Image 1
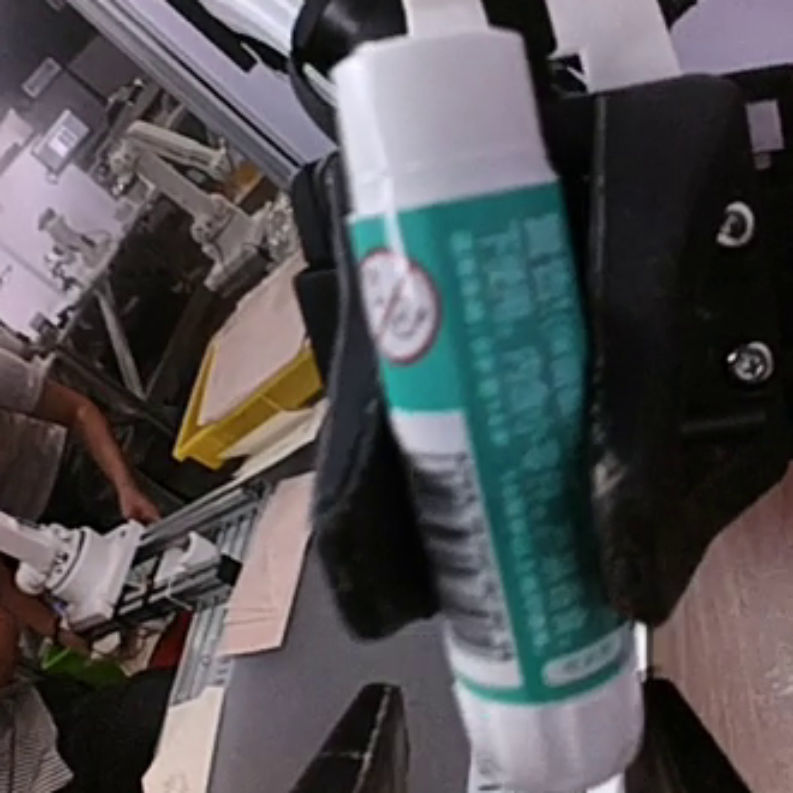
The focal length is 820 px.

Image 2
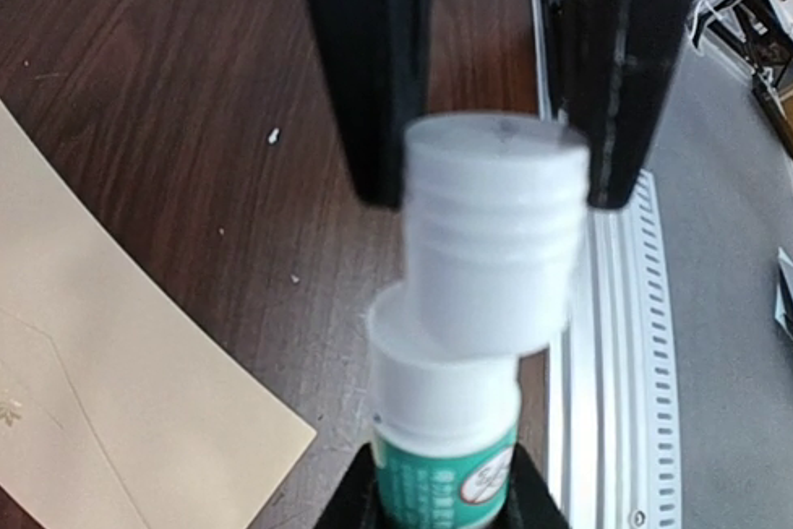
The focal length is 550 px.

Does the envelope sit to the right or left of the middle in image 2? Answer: left
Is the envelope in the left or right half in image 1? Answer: left
